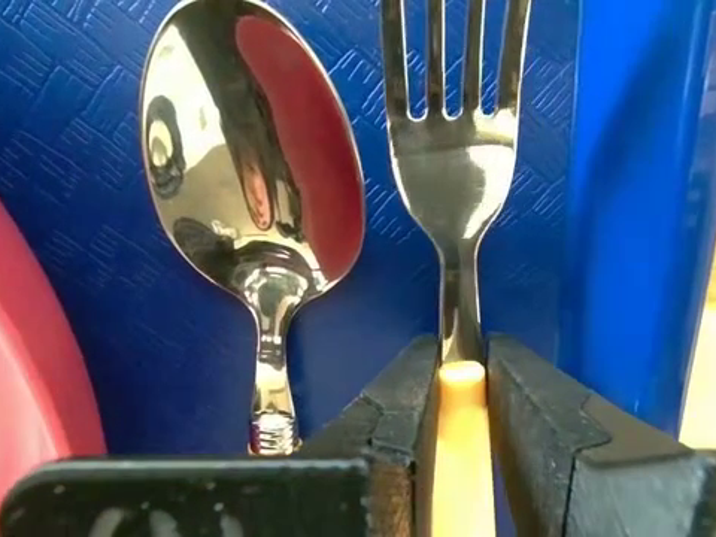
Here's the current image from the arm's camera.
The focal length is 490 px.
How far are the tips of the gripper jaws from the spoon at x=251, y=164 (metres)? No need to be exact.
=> 0.06
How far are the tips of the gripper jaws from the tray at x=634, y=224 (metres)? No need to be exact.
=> 0.04
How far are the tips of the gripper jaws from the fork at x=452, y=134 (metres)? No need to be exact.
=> 0.05
